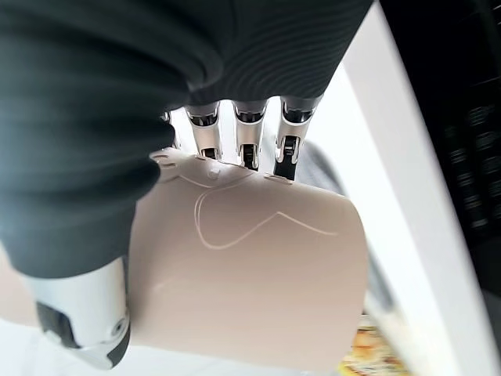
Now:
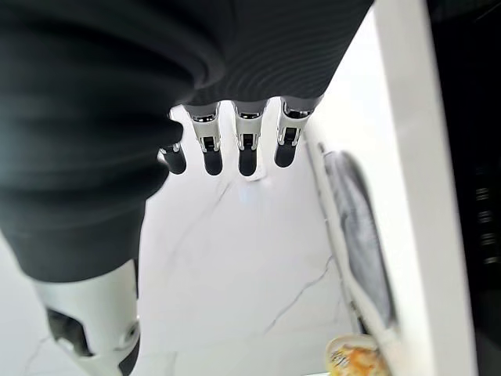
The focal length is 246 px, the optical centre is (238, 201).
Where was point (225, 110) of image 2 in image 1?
hidden
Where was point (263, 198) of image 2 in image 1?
hidden
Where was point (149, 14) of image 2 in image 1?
on the gripper
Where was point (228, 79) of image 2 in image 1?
on the gripper
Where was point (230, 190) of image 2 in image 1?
hidden
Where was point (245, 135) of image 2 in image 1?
on the gripper
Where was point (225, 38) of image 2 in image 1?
on the gripper
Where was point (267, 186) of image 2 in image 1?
hidden
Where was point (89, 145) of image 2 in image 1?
on the gripper
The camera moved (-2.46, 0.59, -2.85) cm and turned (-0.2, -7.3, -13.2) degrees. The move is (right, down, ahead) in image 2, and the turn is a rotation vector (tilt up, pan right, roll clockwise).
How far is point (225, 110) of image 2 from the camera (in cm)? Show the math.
Match in image 1: hidden, so can't triangulate
Estimated depth ≈ 80.0 cm
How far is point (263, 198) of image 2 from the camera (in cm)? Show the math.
Match in image 1: hidden, so can't triangulate
Estimated depth ≈ 84.4 cm
